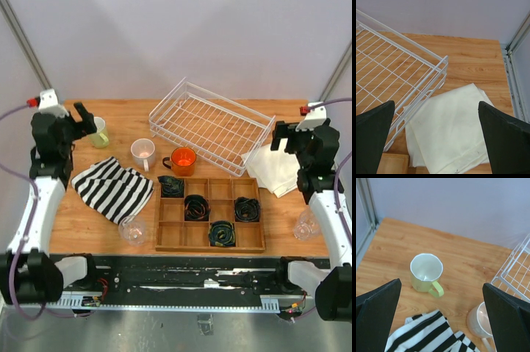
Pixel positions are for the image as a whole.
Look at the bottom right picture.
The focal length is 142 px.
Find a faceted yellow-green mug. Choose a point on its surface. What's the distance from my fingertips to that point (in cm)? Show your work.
Where the fingertips would meet: at (441, 283), depth: about 14.9 cm
Faceted yellow-green mug: at (426, 273), depth: about 44.6 cm
Ahead = object depth - fingertip depth = 44.6 - 14.9 = 29.7 cm
Right of the fingertips: about -4.8 cm
Down from the fingertips: about 0.4 cm
Distance = sqrt(ahead^2 + right^2 + down^2) = sqrt(29.7^2 + (-4.8)^2 + 0.4^2) = 30.1 cm
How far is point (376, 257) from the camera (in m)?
0.468
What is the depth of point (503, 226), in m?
0.527
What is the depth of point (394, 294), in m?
0.130
